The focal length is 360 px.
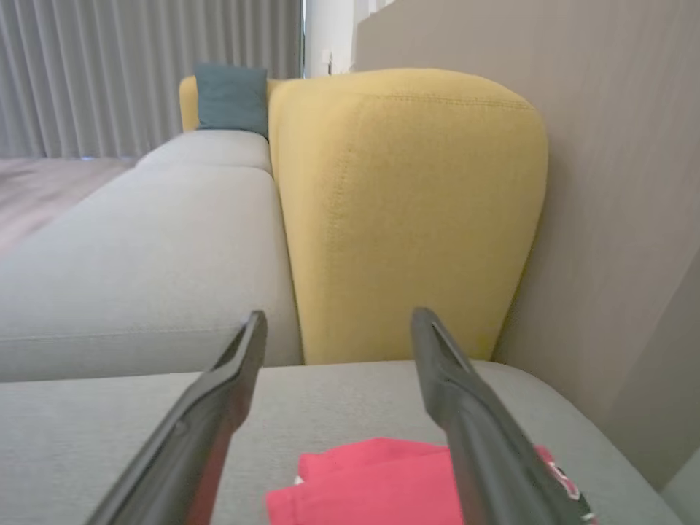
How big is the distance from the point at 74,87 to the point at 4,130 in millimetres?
731

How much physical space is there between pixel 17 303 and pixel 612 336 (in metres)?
0.779

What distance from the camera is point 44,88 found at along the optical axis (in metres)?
2.867

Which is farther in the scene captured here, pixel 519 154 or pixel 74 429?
pixel 519 154

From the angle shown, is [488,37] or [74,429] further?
[488,37]

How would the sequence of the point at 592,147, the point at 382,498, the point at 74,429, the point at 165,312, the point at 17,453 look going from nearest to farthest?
the point at 382,498, the point at 17,453, the point at 74,429, the point at 592,147, the point at 165,312

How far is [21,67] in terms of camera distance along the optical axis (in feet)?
9.099

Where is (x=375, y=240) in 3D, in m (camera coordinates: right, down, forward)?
(0.031, -0.025, 0.438)

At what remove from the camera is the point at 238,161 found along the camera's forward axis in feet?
5.013

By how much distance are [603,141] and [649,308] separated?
18.9 centimetres

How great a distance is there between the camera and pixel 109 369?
1.535ft

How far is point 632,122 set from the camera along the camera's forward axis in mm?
383

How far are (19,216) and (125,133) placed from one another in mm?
1670

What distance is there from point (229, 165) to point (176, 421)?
1.470 meters

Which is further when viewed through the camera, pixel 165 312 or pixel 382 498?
pixel 165 312

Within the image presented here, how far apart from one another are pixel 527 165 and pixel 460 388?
431 mm

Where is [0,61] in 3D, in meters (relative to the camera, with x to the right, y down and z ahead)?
(-2.769, -1.605, 2.721)

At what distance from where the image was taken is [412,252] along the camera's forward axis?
1.482 ft

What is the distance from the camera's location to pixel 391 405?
1.164 feet

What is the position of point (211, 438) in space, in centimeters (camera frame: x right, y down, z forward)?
(-2.7, 3.5, 6.7)

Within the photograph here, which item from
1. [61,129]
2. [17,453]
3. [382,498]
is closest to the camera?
[382,498]

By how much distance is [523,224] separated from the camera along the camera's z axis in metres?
0.468

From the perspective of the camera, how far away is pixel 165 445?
0.201ft
